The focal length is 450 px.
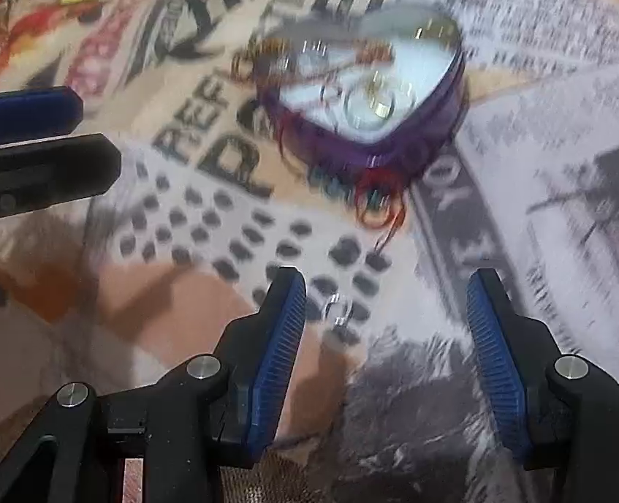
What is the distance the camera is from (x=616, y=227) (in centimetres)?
14.9

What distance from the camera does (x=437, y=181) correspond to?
180 mm

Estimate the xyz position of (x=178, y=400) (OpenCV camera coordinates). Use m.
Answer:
(-0.023, 0.026, 0.074)

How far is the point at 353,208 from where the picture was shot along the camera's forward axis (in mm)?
183

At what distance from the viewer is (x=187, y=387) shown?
7.7cm

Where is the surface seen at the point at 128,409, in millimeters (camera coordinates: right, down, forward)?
(-33, 29, 73)

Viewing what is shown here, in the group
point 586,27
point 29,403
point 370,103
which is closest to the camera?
point 29,403

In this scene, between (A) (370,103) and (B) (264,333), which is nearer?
(B) (264,333)

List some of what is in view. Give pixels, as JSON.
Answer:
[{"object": "small clear ring", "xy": [338, 311]}]

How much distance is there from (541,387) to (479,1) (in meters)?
0.245

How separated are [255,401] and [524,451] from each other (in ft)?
0.149

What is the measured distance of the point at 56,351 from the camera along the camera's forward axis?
15.9 centimetres

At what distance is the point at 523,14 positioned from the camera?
215 mm

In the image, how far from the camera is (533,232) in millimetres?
158

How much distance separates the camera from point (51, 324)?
16.9 centimetres

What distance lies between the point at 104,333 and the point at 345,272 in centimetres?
9.8

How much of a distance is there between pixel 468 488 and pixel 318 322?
0.079m

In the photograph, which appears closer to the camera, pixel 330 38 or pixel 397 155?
pixel 397 155
